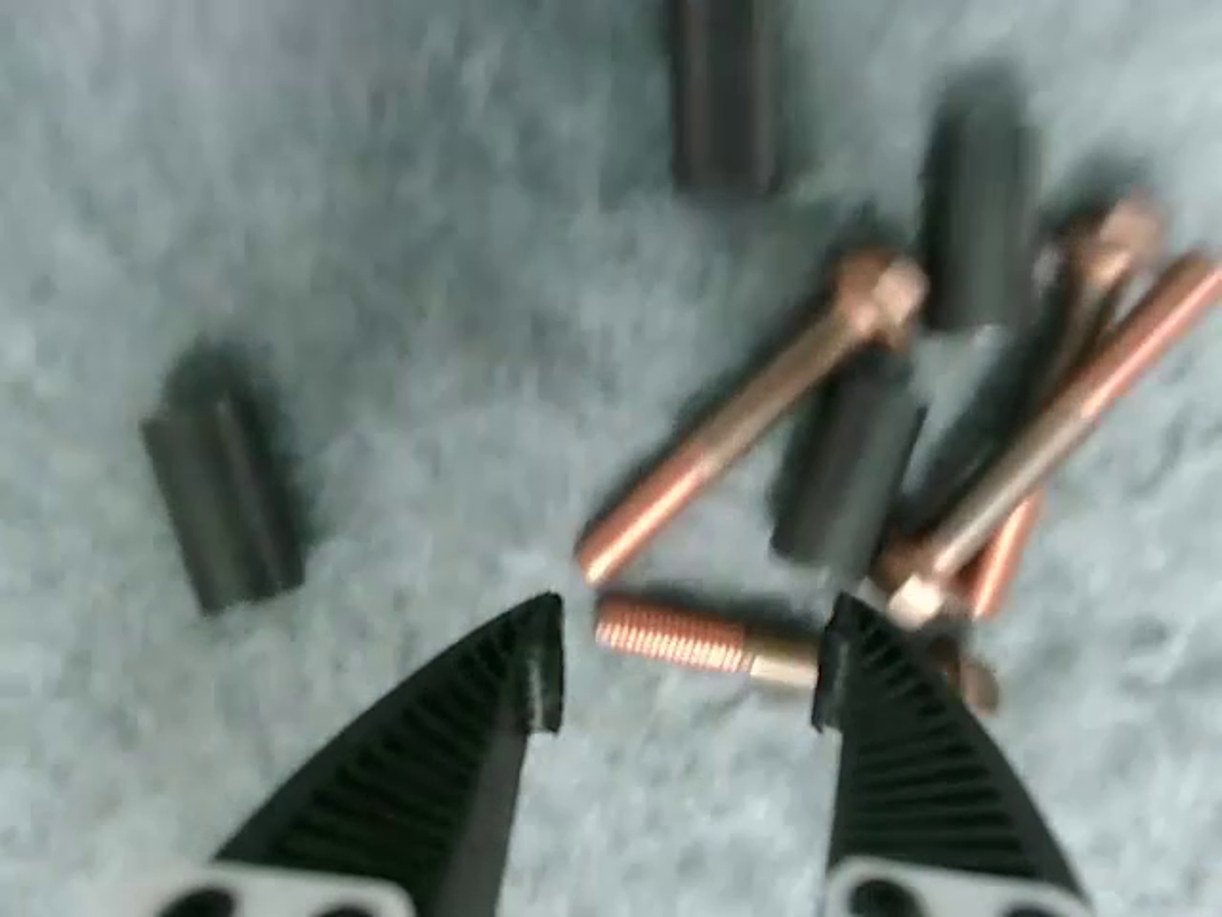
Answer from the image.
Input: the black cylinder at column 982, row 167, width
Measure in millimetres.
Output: 18 mm.
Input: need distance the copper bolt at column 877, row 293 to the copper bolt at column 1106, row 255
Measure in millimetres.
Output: 39 mm.
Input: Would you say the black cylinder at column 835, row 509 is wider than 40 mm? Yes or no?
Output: No.
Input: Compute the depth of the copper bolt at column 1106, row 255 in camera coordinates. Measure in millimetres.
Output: 141 mm.
